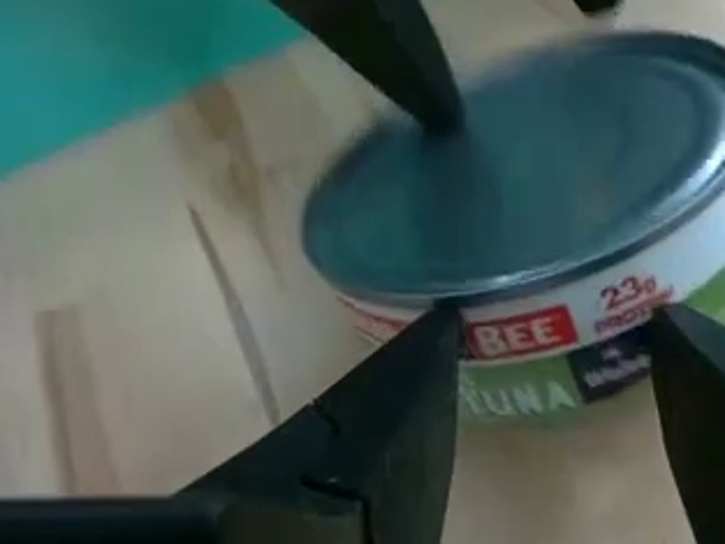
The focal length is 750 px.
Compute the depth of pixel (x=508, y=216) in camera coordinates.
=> 121 millimetres
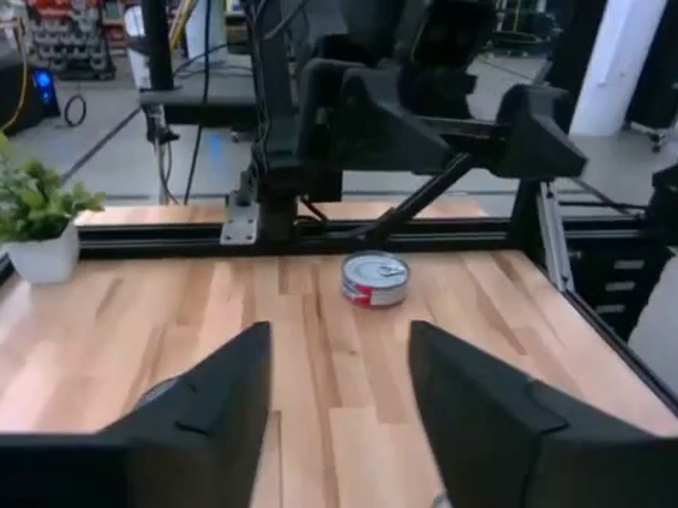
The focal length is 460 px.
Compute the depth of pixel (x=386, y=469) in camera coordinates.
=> 372 millimetres
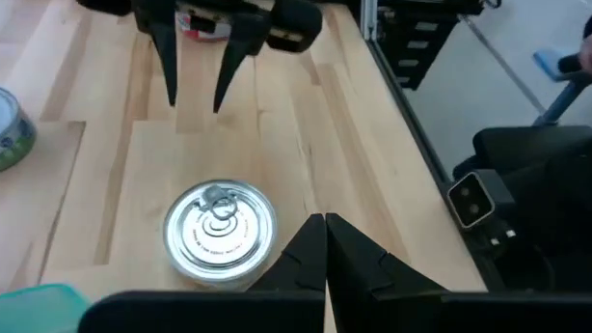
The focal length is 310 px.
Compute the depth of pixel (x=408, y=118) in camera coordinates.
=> 401 millimetres
